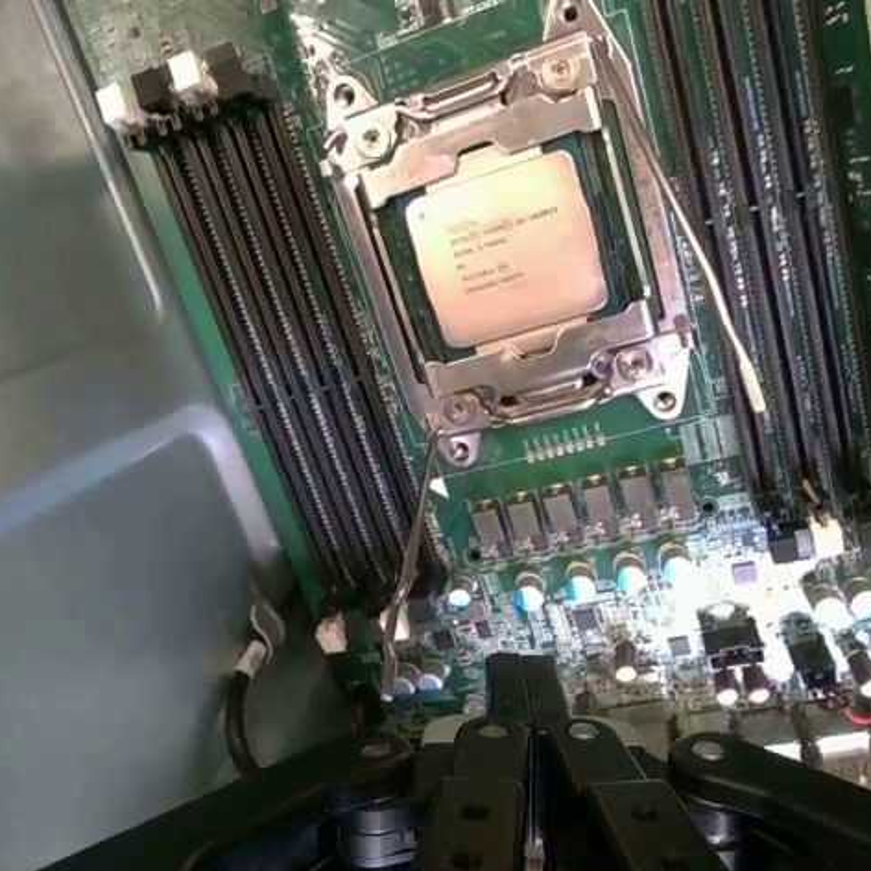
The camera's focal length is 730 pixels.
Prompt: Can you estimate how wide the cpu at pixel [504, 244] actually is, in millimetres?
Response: about 43 mm

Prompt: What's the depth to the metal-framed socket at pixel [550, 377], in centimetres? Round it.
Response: about 19 cm

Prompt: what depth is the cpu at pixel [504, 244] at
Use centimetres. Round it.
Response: about 18 cm

